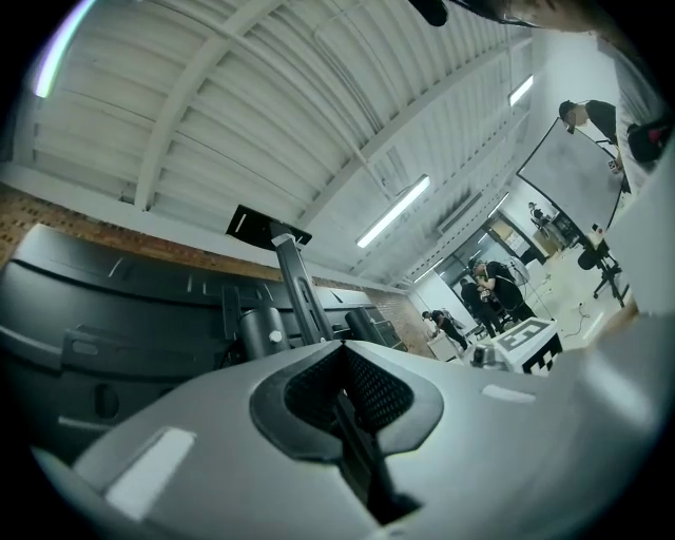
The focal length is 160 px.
[request] Distance from pixel (339, 266) to pixel (441, 287) (feet)? Format: JSON
[reply] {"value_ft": 11.8}
[request] Range to pixel (226, 257) (feet)? Format: JSON
[reply] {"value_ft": 3.8}
[request] I need to know which is nearer the camera, pixel (339, 266) or pixel (276, 209). Format: JSON
[reply] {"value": "pixel (276, 209)"}
[request] Checking: how far is pixel (396, 143) from my camera right now (feet)? Format: JSON
[reply] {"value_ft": 4.3}
[request] Pixel (316, 198) is how far from pixel (405, 200) (feet)? Format: JSON
[reply] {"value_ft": 3.2}
[request] Pixel (396, 143) to pixel (276, 209), how far (feet)? Format: JSON
[reply] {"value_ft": 4.5}
